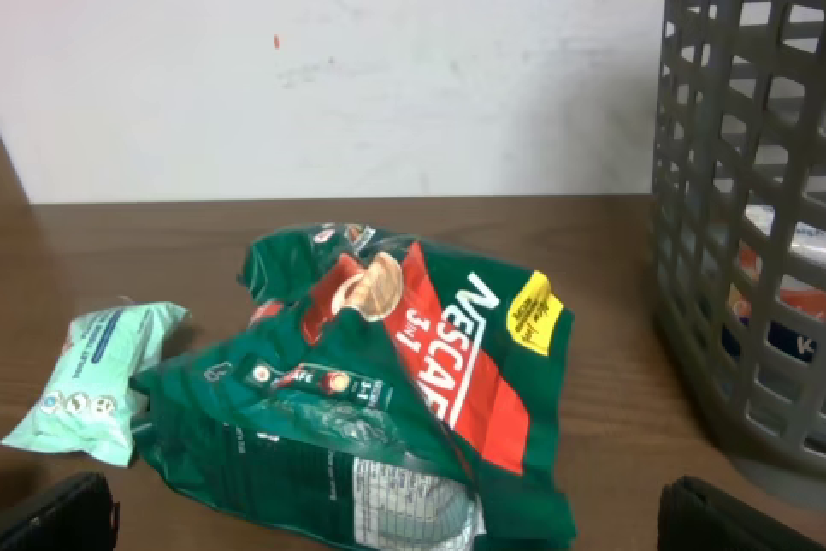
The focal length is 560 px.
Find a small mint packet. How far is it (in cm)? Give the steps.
Position in the image: (84, 409)
Edge pixels: (65, 452), (123, 306)
Size in the image = √((123 − 65)² + (452 − 306)²) = 157 px
Real size ≈ 10.0 cm
Distance = focal length × real size ÷ size in the image = 560 × 10.0 ÷ 157 = 35.7 cm
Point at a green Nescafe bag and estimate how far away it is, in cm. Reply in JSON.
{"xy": [354, 426], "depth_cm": 23.3}
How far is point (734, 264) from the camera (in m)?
0.250
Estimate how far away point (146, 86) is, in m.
0.587
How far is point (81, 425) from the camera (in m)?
0.326
